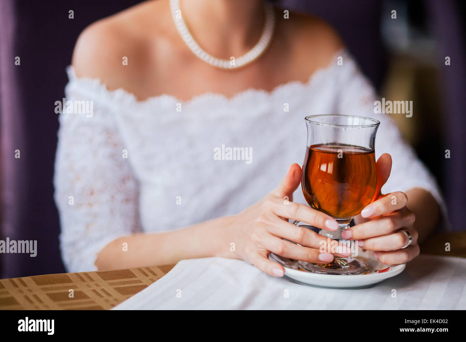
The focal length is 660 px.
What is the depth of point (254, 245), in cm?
68.2
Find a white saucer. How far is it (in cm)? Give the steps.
Pixel: (340, 279)
Opposite edges: (268, 257), (400, 272)
Span in pixels = sqrt((400 - 268)^2 + (272 - 257)^2) = 133 px
Physical span ≈ 12.6 cm
Depth = focal length * physical span / span in pixels = 660 * 12.6 / 133 = 62.5 cm
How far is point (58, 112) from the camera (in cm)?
94.4
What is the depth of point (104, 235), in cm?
89.2
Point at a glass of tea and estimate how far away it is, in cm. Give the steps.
Pixel: (339, 179)
Opposite edges: (336, 272), (340, 115)
Span in pixels = sqrt((340 - 336)^2 + (272 - 115)^2) = 157 px
Physical span ≈ 15.6 cm
Depth = focal length * physical span / span in pixels = 660 * 15.6 / 157 = 65.6 cm
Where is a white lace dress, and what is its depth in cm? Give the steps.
Pixel: (180, 156)
Opposite edges: (57, 184), (398, 114)
Span in pixels = sqrt((398 - 57)^2 + (184 - 114)^2) = 348 px
Physical span ≈ 52.8 cm
Depth = focal length * physical span / span in pixels = 660 * 52.8 / 348 = 100.1 cm
